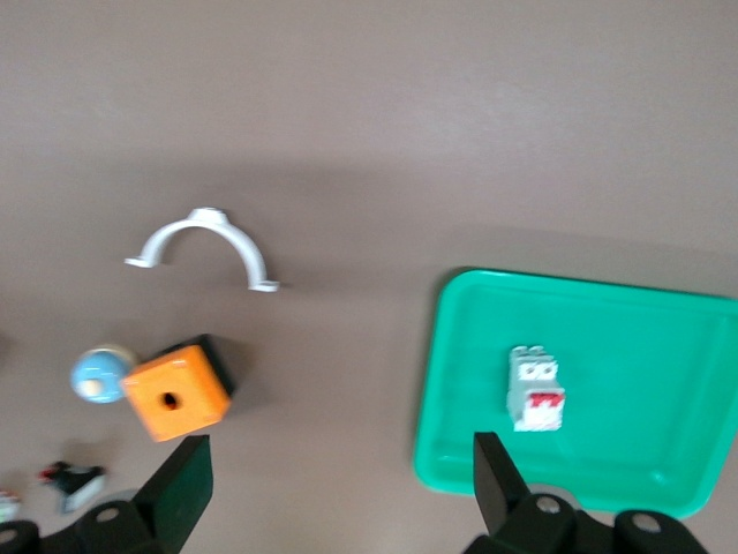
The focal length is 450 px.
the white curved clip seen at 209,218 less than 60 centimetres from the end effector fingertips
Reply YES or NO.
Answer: YES
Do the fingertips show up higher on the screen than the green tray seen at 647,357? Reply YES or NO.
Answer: NO
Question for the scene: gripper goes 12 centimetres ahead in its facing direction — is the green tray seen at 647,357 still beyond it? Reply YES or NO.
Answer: YES
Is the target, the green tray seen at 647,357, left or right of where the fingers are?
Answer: Right
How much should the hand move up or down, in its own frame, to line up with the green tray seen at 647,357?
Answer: Down by 5.9 centimetres
